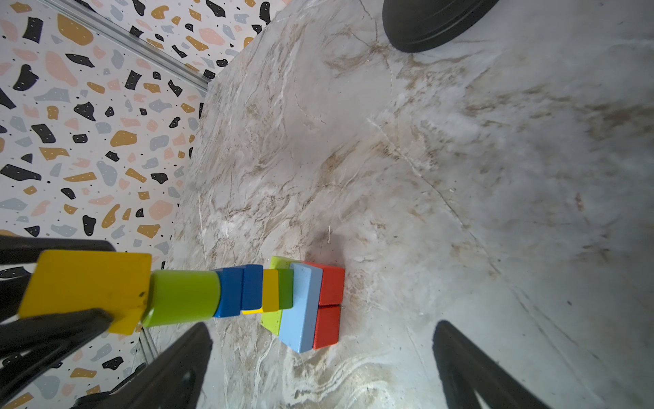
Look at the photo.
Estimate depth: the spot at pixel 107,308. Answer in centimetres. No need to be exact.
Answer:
11 centimetres
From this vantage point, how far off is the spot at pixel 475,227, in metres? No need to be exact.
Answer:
0.15 metres
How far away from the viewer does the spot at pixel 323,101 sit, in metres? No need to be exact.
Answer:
0.29 metres
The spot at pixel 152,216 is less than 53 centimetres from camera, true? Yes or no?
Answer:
No
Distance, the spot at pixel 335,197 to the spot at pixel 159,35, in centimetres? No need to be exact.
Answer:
73 centimetres
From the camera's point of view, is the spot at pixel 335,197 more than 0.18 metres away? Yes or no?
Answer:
Yes
